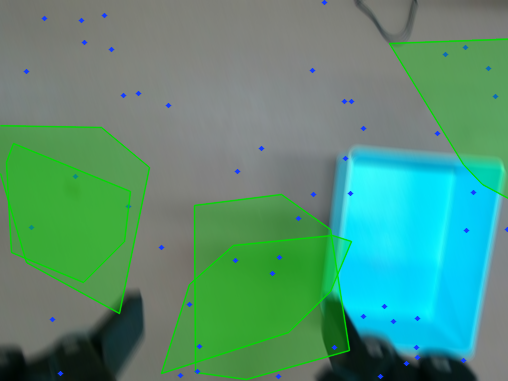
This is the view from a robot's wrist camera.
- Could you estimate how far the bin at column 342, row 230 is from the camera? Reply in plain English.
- Relative to the camera, the bin at column 342, row 230 sits at a depth of 48.5 centimeters.
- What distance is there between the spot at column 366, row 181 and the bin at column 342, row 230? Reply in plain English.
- distance from the spot at column 366, row 181 to the bin at column 342, row 230 is roughly 13.5 centimeters
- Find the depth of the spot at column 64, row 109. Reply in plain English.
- The spot at column 64, row 109 is at a depth of 55.7 centimeters.
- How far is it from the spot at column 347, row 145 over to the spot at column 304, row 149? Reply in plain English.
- The vector from the spot at column 347, row 145 to the spot at column 304, row 149 has a length of 7.9 centimeters.
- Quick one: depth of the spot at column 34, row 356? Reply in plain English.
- The estimated depth of the spot at column 34, row 356 from the camera is 60.9 centimeters.
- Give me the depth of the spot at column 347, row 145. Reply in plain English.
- The camera sees the spot at column 347, row 145 at a depth of 56.4 centimeters.
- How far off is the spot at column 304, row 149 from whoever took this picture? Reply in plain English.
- The spot at column 304, row 149 is at a depth of 56.5 centimeters.
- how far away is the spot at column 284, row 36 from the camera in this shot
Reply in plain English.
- From the lens, the spot at column 284, row 36 is about 54.3 centimeters away.
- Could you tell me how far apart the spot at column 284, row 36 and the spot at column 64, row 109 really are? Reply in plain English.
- The distance of the spot at column 284, row 36 from the spot at column 64, row 109 is about 41.9 centimeters.
